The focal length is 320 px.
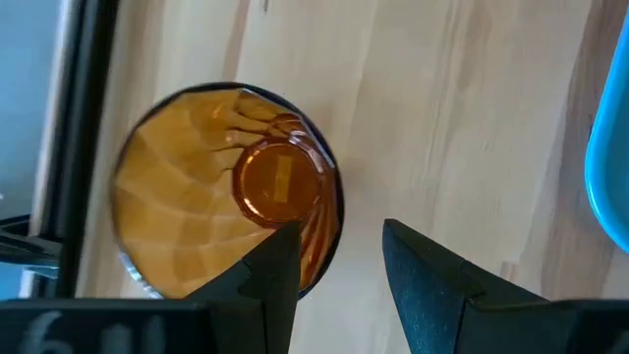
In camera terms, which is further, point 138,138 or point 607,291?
point 607,291

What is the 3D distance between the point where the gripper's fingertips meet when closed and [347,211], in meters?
0.120

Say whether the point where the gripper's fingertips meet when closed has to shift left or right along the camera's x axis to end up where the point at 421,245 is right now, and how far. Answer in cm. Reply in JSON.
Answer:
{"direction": "right", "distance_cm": 1.7}

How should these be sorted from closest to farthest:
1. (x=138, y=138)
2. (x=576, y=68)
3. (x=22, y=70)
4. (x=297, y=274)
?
(x=297, y=274), (x=138, y=138), (x=576, y=68), (x=22, y=70)

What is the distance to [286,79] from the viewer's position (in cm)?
22.7

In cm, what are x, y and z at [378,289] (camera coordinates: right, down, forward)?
(4.5, 8.0, 23.1)

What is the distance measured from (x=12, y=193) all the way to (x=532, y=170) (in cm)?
40.4

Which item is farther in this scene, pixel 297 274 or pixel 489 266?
pixel 489 266

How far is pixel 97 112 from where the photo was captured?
0.236m

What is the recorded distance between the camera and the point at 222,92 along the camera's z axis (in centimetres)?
12.0

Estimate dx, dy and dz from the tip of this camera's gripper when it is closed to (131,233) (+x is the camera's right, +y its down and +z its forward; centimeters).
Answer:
(-8.5, 0.3, 1.8)

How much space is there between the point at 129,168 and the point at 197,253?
0.047m

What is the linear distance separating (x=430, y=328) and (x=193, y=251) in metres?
0.110

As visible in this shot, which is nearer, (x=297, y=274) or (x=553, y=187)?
(x=297, y=274)

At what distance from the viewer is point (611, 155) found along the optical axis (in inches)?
8.14

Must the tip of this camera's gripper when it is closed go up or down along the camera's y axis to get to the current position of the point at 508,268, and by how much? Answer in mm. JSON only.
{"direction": "down", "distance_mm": 43}

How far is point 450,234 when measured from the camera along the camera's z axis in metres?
0.224

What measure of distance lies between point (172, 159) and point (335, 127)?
0.119 meters

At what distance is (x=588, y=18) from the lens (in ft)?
0.681

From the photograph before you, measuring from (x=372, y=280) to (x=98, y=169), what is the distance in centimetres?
22.4

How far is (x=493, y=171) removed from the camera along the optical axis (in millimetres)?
219

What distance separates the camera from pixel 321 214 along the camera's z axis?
0.126 meters

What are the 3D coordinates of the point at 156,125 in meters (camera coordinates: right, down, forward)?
(-0.063, -0.022, 0.125)

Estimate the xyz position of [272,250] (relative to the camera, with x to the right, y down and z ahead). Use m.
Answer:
(-0.011, 0.018, 0.080)

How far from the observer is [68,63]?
0.738 ft

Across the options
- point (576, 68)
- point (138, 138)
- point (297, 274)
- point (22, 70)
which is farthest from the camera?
point (22, 70)

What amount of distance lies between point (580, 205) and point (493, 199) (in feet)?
0.188
